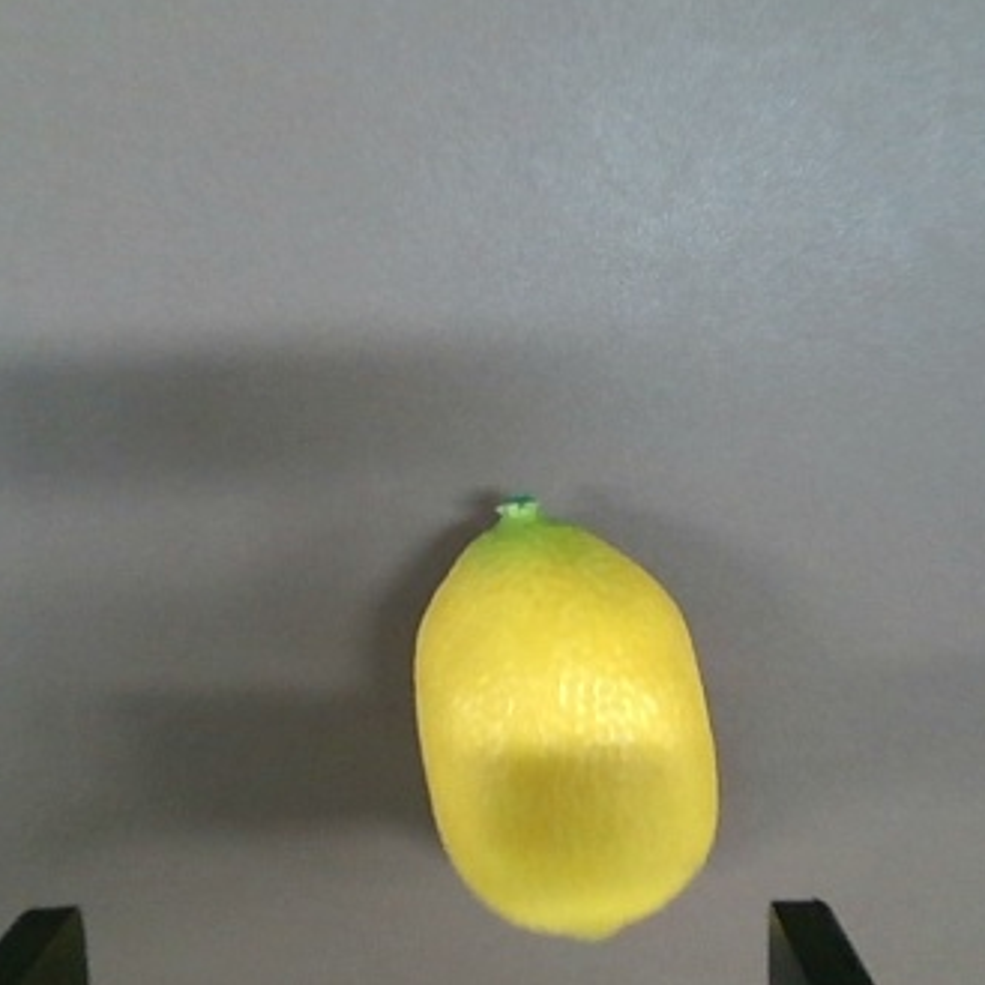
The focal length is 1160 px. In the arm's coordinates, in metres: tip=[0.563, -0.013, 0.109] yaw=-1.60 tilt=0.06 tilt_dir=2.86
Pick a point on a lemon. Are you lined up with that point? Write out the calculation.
Lemon: at (555, 672)
Where the gripper would land: (451, 768)
Gap right in the picture ≈ 0.019 m
Gap up in the picture ≈ 0.019 m
Picture right, in the arm's axes = (cos(yaw), sin(yaw)) = (cos(-1.60), sin(-1.60)) = (-0.029, -1.000)
Picture up, in the arm's axes = (-sin(yaw), cos(yaw)) = (1.000, -0.029)
Move = gap right × picture right + gap up × picture up = 0.019 × (-0.029, -1.000) + 0.019 × (1.000, -0.029) = (0.018, -0.020) m
Goal = tip + move = (0.563, -0.013) + (0.018, -0.020) = (0.581, -0.033) m
Distance to move = √(0.018² + (-0.020)²) = 0.027 m
Lined up (within 0.02 m)? 0.027 ≥ 0.02, so no
